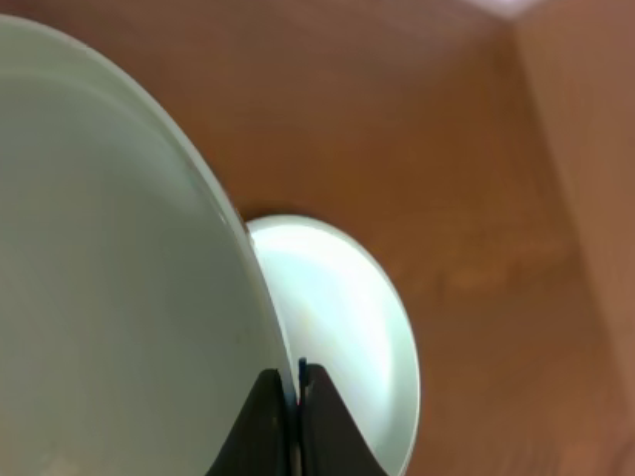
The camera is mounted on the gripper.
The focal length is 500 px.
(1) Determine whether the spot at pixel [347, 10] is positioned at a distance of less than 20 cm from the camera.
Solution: no
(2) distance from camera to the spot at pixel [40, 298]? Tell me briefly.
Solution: It's about 12.1 cm away.
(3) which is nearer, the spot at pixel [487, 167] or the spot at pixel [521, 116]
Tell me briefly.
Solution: That would be the spot at pixel [487, 167].
